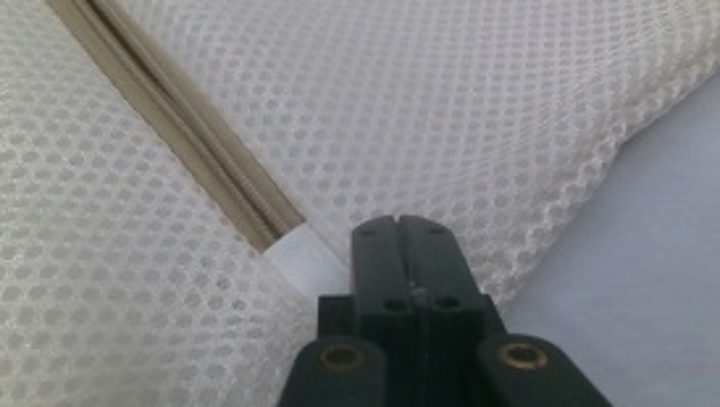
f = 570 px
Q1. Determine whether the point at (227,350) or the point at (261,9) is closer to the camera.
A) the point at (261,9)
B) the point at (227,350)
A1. B)

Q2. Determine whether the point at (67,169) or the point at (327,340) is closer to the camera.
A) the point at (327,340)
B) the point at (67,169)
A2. A)

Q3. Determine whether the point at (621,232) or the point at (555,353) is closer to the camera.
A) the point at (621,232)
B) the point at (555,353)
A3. B)

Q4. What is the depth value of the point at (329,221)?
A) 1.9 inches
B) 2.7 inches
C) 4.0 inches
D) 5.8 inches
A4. C)

